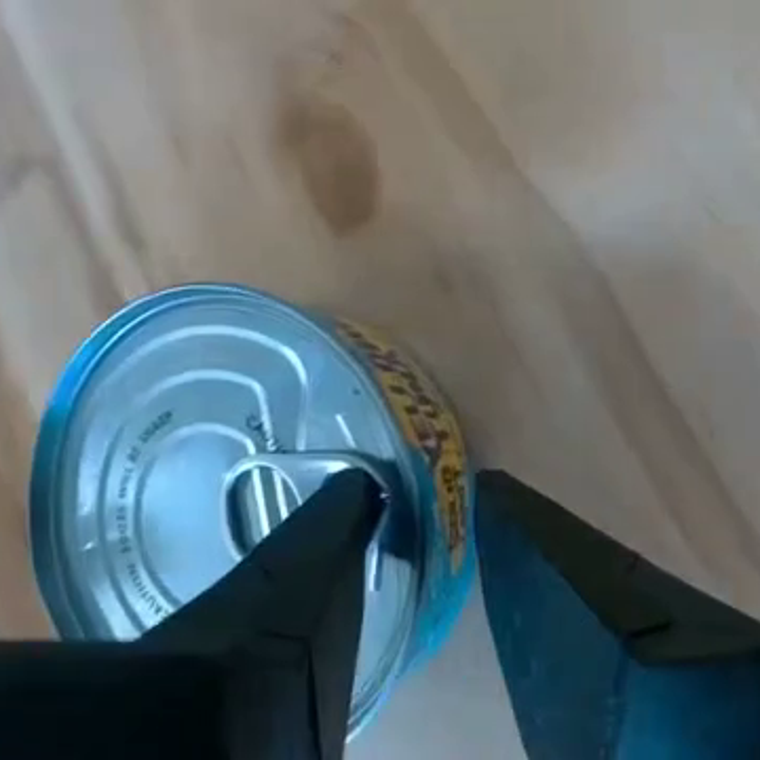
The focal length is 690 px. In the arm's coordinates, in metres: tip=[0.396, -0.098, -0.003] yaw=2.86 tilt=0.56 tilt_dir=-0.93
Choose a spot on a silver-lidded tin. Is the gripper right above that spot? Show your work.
Silver-lidded tin: at (231, 393)
Where the gripper would land: (428, 505)
Gap right in the image ≈ -0.029 m
Gap up in the image ≈ 0.018 m
Image right, in the arm's axes = (cos(yaw), sin(yaw)) = (cos(2.86), sin(2.86)) = (-0.961, 0.278)
Image up, in the arm's axes = (-sin(yaw), cos(yaw)) = (-0.278, -0.961)
Move = gap right * image right + gap up * image up = -0.029 * (-0.961, 0.278) + 0.018 * (-0.278, -0.961) = (0.023, -0.025) m
New position = tip + move = (0.396, -0.098) + (0.023, -0.025) = (0.419, -0.123) m
Distance to move = sqrt(0.023^2 + (-0.025)^2) = 0.034 m
Lined up (within 0.02 m)? 0.034 >= 0.02, so no
